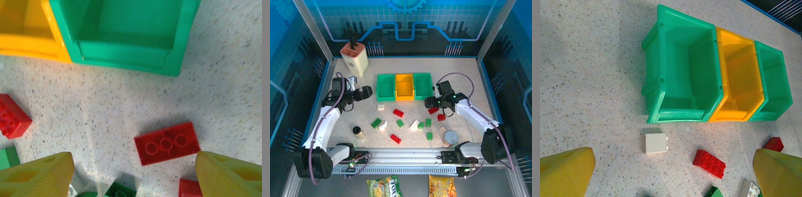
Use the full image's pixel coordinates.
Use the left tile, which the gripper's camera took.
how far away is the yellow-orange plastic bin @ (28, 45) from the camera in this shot ~0.190 m
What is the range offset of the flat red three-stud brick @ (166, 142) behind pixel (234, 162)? ~0.096 m
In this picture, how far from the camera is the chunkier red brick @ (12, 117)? ~0.215 m
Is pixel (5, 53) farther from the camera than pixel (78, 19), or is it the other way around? Pixel (5, 53)
